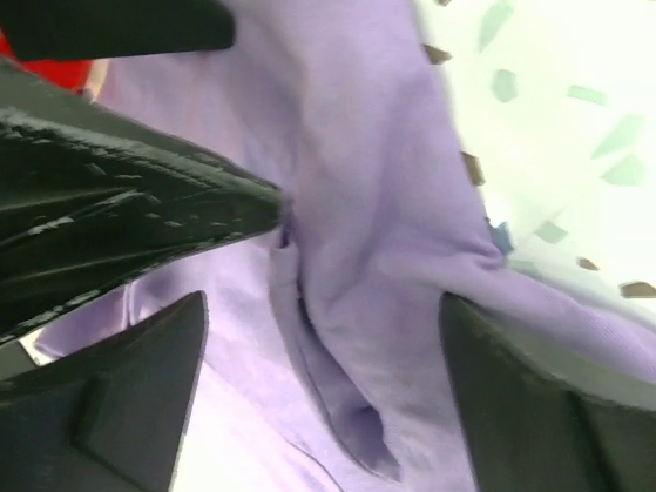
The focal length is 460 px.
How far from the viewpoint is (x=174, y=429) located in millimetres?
119

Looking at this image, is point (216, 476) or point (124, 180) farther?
point (216, 476)

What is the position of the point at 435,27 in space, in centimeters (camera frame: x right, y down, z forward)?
(3.2, -6.5, 13.6)

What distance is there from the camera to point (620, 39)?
0.376ft

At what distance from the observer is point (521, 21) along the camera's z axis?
12.5 centimetres

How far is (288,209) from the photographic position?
16.9cm

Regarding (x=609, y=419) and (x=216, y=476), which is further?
(x=216, y=476)

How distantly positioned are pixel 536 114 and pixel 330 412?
0.13 m

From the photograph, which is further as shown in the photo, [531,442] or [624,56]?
[624,56]

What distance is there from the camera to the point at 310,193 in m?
0.16

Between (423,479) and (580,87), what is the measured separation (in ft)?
0.46

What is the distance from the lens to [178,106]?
0.642 ft

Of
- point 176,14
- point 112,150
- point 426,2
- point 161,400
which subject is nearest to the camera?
point 112,150

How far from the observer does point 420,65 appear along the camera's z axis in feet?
0.45

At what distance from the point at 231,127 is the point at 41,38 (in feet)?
0.23

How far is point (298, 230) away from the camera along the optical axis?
0.542 feet

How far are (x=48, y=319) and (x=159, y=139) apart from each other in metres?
0.05

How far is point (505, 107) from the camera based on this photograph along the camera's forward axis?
0.13 meters

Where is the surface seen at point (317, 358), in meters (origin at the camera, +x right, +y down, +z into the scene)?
(-0.004, 0.043, 0.177)

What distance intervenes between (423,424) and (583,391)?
101mm

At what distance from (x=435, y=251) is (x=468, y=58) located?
0.06 m

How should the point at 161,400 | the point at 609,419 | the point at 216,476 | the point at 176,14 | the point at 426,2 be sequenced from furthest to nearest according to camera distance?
the point at 216,476 > the point at 176,14 > the point at 426,2 > the point at 161,400 > the point at 609,419

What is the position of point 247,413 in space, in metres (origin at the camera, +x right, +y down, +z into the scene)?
(-0.041, 0.085, 0.233)
